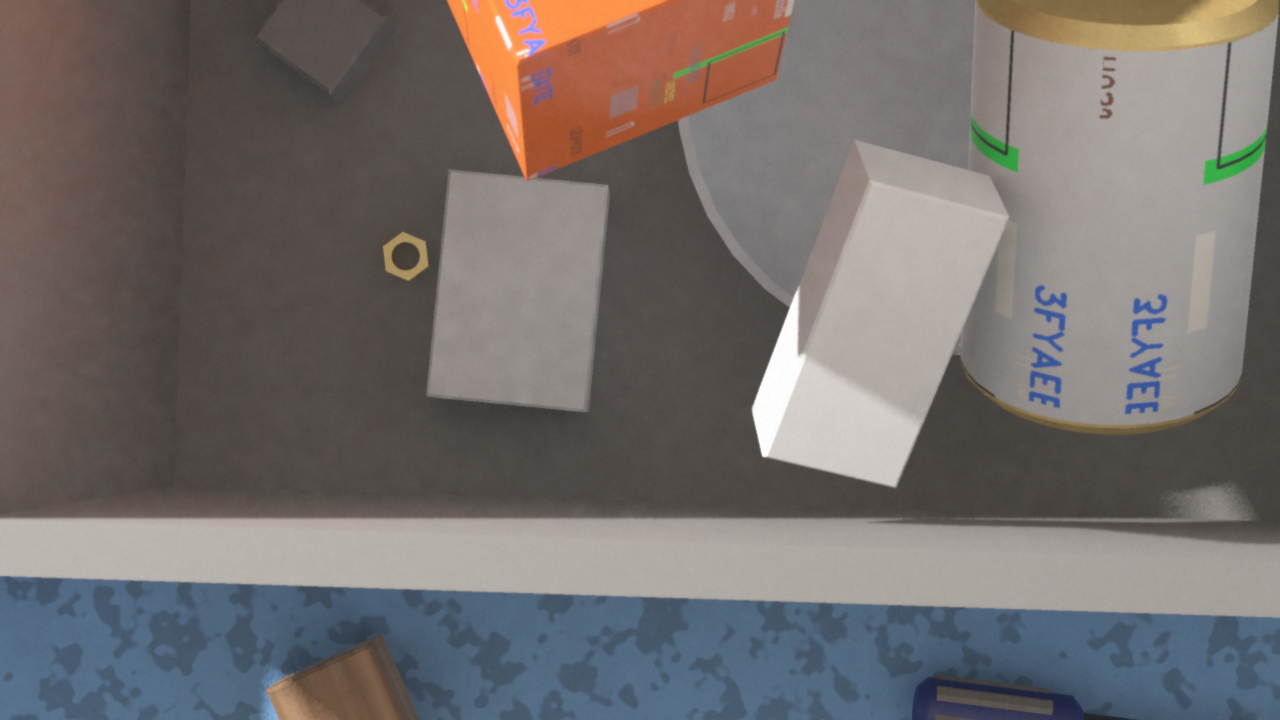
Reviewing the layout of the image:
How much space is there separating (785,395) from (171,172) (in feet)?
0.701

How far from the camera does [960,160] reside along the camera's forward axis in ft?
2.381

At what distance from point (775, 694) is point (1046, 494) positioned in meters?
0.102

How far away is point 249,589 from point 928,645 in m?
0.207

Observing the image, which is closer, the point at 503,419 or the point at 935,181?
the point at 935,181

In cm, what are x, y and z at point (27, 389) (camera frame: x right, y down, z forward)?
(-14.0, 0.7, 55.1)

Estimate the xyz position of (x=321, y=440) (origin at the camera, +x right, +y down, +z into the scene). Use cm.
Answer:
(-9.6, 2.4, 72.8)

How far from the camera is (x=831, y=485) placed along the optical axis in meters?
0.728

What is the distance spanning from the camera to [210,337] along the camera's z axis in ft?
2.391

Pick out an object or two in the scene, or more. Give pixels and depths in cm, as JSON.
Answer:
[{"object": "can", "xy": [1118, 205], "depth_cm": 58.5}, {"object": "box", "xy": [877, 313], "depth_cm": 59.3}]

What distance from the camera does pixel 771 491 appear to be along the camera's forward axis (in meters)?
0.728

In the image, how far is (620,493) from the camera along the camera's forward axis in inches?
28.65

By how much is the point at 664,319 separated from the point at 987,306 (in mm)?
137

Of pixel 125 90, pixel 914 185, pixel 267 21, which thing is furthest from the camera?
pixel 267 21

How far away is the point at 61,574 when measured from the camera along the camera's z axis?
0.511 meters

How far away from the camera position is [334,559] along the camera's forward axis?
1.675 feet

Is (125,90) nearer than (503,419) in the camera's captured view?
Yes

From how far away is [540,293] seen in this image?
0.692m
